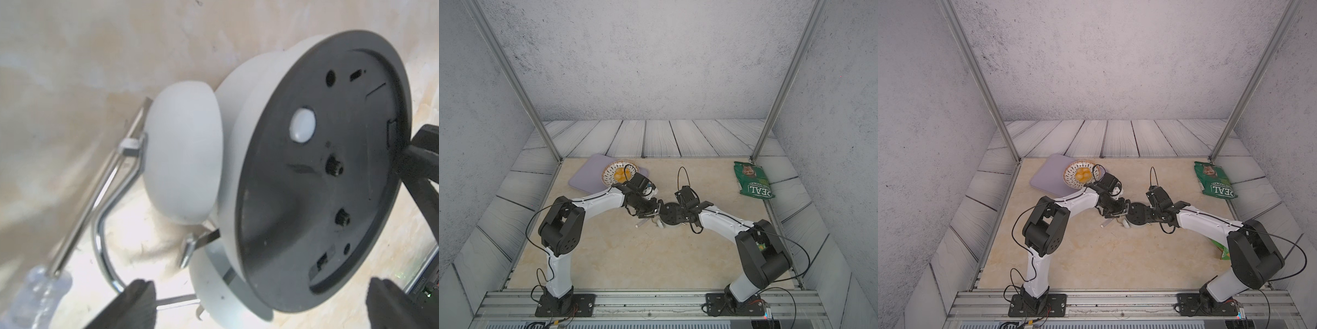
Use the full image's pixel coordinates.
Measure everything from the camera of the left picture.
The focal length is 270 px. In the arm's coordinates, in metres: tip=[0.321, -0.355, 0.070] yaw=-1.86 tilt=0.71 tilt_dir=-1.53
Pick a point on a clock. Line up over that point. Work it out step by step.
Clock: pixel (317, 171)
Where the gripper would land: (252, 284)
Offset right in the image ≈ 0.032 m
Offset up in the image ≈ 0.032 m
Image right, in the arm's axes = (cos(yaw), sin(yaw)) = (cos(-1.86), sin(-1.86)) = (-0.285, -0.958)
Image up, in the arm's axes = (-sin(yaw), cos(yaw)) = (0.958, -0.285)
Move = offset right × image right + offset up × image up = 0.032 × (-0.285, -0.958) + 0.032 × (0.958, -0.285) = (0.022, -0.040) m
Goal = tip + move = (0.321, -0.355) + (0.022, -0.040) = (0.343, -0.395) m
Distance to move = √(0.022² + (-0.040)²) = 0.046 m
Already lined up (within 0.02 m)? 0.046 ≥ 0.02, so no
